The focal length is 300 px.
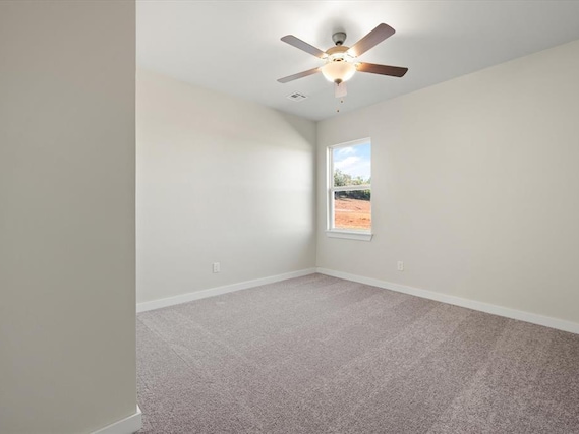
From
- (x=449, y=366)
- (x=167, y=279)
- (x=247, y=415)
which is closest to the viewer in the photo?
(x=247, y=415)

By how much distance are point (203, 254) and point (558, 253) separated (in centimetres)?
365

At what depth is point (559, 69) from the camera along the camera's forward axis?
257cm

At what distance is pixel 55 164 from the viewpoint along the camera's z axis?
1.32 m

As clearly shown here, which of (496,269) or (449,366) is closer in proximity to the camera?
(449,366)

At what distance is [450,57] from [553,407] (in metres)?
2.85

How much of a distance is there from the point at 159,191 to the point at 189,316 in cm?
139

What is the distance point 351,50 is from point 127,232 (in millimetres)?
1999

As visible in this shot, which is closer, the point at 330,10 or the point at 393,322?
the point at 330,10

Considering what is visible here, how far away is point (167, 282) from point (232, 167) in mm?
1613

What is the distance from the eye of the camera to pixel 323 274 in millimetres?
4770

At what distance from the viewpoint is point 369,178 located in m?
4.24

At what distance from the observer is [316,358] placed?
216 centimetres

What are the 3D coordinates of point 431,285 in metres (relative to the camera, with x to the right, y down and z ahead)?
(1.72, 0.82, 3.50)

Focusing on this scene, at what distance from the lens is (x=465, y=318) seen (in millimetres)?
2865

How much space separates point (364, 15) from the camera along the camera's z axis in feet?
7.23

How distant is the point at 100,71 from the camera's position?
4.63 feet

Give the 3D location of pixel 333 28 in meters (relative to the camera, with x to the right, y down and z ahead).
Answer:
(0.36, -1.51, 2.36)

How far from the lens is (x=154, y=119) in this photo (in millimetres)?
3238

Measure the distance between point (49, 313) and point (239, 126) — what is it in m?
3.13

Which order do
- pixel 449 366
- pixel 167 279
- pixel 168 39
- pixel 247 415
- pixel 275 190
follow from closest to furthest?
pixel 247 415 → pixel 449 366 → pixel 168 39 → pixel 167 279 → pixel 275 190

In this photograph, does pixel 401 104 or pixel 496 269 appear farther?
pixel 401 104

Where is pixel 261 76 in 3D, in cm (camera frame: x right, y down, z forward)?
(-31, -154, 325)
